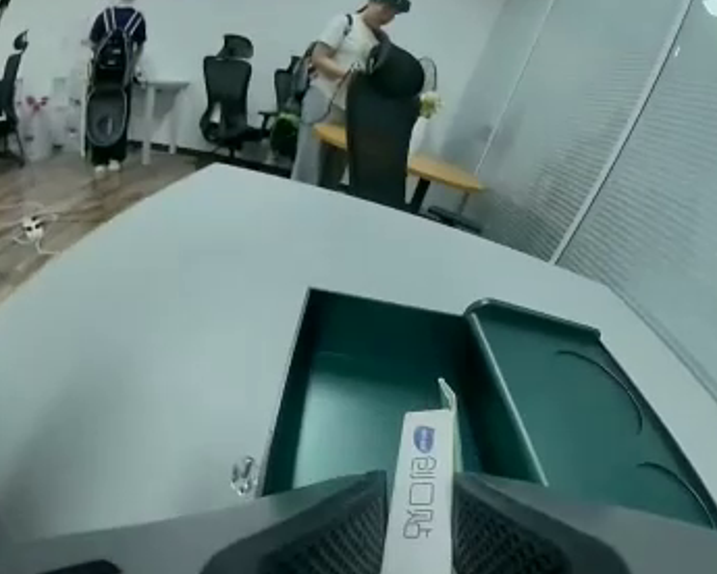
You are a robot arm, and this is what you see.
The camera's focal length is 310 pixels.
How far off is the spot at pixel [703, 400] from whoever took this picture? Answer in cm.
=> Somewhere near 36.5 cm.
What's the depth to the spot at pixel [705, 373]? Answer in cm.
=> 41.7 cm from the camera.
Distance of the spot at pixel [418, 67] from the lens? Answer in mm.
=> Around 1110 mm.
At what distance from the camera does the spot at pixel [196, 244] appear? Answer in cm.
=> I'd estimate 37.5 cm.
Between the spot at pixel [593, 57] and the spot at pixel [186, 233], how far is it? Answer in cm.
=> It comes to 167.3 cm.
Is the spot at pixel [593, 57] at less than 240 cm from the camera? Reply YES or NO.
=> YES
